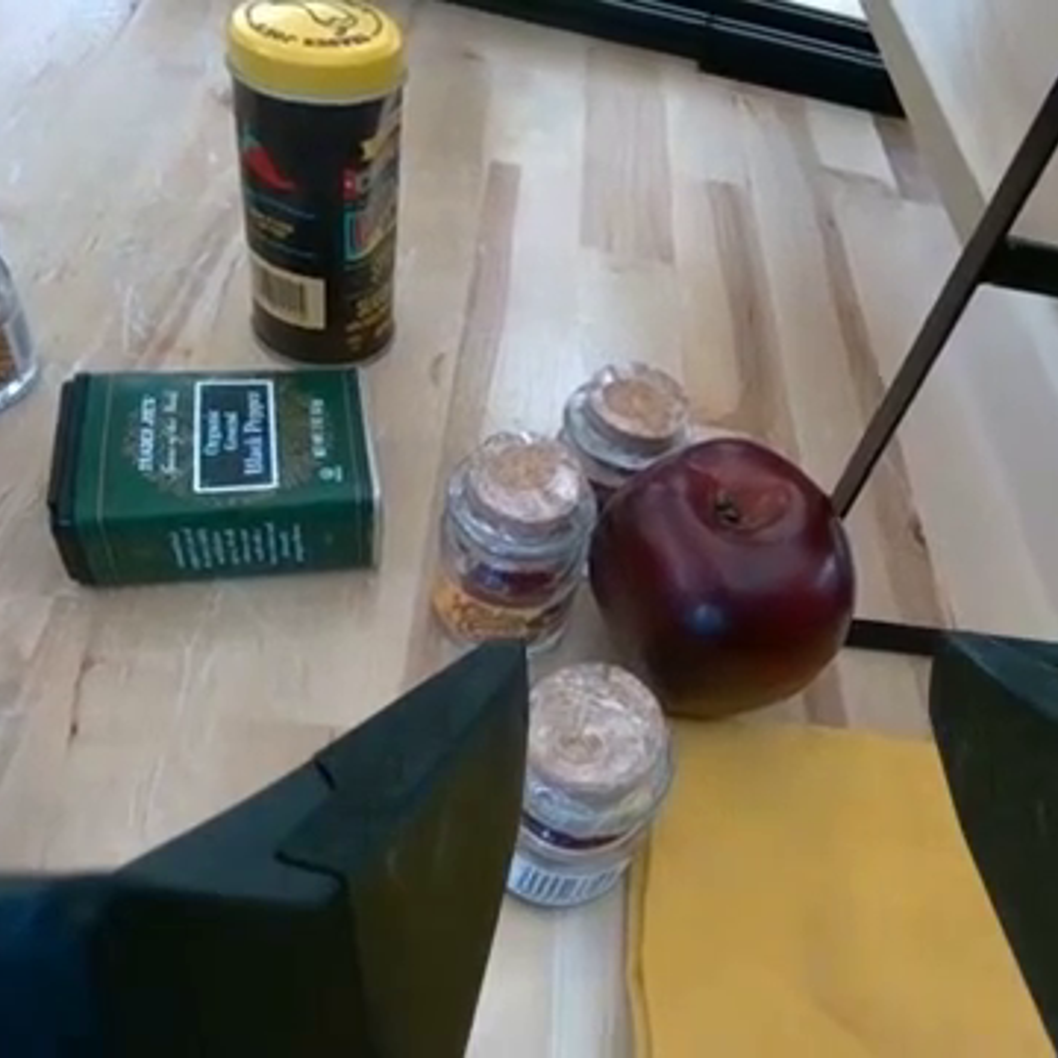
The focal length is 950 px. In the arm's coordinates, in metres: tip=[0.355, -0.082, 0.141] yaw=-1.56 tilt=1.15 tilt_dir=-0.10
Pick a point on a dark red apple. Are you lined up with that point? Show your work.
Dark red apple: at (718, 542)
Going straight down, the gripper lands at: (532, 1055)
Error right in the image ≈ 0.025 m
Error up in the image ≈ 0.094 m
Image right, in the arm's axes = (cos(yaw), sin(yaw)) = (cos(-1.56), sin(-1.56)) = (0.011, -1.000)
Image up, in the arm's axes = (-sin(yaw), cos(yaw)) = (1.000, 0.011)
Move = error right × image right + error up × image up = 0.025 × (0.011, -1.000) + 0.094 × (1.000, 0.011) = (0.094, -0.024) m
New position = tip + move = (0.355, -0.082) + (0.094, -0.024) = (0.449, -0.106) m
Length of the move = √(0.094² + (-0.024)²) = 0.097 m
Lined up (within 0.02 m)? 0.097 ≥ 0.02, so no
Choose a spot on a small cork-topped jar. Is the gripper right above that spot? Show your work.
Small cork-topped jar: at (515, 527)
Going straight down, the gripper lands at: (532, 1055)
Error right in the image ≈ -0.022 m
Error up in the image ≈ 0.101 m
Image right, in the arm's axes = (cos(yaw), sin(yaw)) = (cos(-1.56), sin(-1.56)) = (0.011, -1.000)
Image up, in the arm's axes = (-sin(yaw), cos(yaw)) = (1.000, 0.011)
Move = error right × image right + error up × image up = -0.022 × (0.011, -1.000) + 0.101 × (1.000, 0.011) = (0.101, 0.023) m
New position = tip + move = (0.355, -0.082) + (0.101, 0.023) = (0.456, -0.059) m
Length of the move = √(0.101² + 0.023²) = 0.104 m
Lined up (within 0.02 m)? 0.104 ≥ 0.02, so no
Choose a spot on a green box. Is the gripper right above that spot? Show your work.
Green box: at (216, 465)
Going straight down, the gripper lands at: (532, 1055)
Error right in the image ≈ -0.102 m
Error up in the image ≈ 0.126 m
Image right, in the arm's axes = (cos(yaw), sin(yaw)) = (cos(-1.56), sin(-1.56)) = (0.011, -1.000)
Image up, in the arm's axes = (-sin(yaw), cos(yaw)) = (1.000, 0.011)
Move = error right × image right + error up × image up = -0.102 × (0.011, -1.000) + 0.126 × (1.000, 0.011) = (0.125, 0.103) m
New position = tip + move = (0.355, -0.082) + (0.125, 0.103) = (0.480, 0.021) m
Length of the move = √(0.125² + 0.103²) = 0.162 m
Lined up (within 0.02 m)? 0.162 ≥ 0.02, so no
